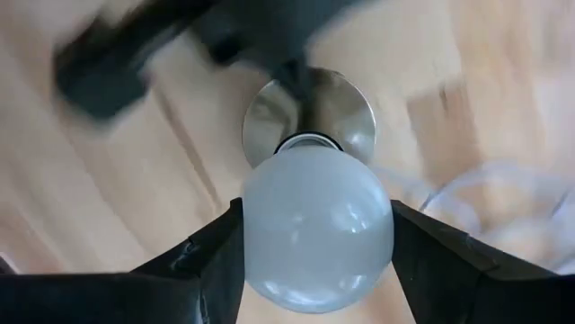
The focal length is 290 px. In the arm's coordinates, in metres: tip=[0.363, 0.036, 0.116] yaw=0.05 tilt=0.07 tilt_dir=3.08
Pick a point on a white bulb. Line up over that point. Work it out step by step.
White bulb: at (318, 219)
Going straight down, the gripper lands at: (319, 213)
Offset right in the image ≈ -0.002 m
Offset up in the image ≈ 0.009 m (measured parallel to the ground, though from here the point appears below the landing spot)
Image right, in the arm's axes = (cos(yaw), sin(yaw)) = (cos(0.05), sin(0.05)) = (0.999, 0.050)
Image up, in the arm's axes = (-sin(yaw), cos(yaw)) = (-0.050, 0.999)
Move = offset right × image right + offset up × image up = -0.002 × (0.999, 0.050) + 0.009 × (-0.050, 0.999) = (-0.002, 0.009) m
Goal = tip + move = (0.363, 0.036) + (-0.002, 0.009) = (0.361, 0.045) m
Length of the move = √((-0.002)² + 0.009²) = 0.009 m
Lined up before the move (within 0.02 m)? 0.009 < 0.02, so yes
